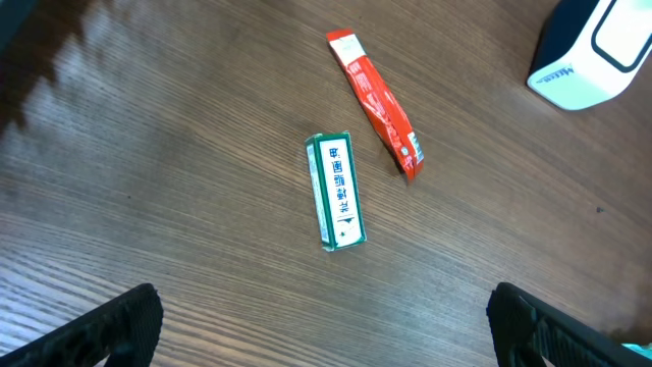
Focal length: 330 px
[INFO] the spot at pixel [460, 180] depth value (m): 0.349
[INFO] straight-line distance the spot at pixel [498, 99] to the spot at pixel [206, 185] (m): 0.324
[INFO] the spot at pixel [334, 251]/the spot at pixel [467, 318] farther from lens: spot at pixel [467, 318]
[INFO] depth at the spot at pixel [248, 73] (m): 0.280
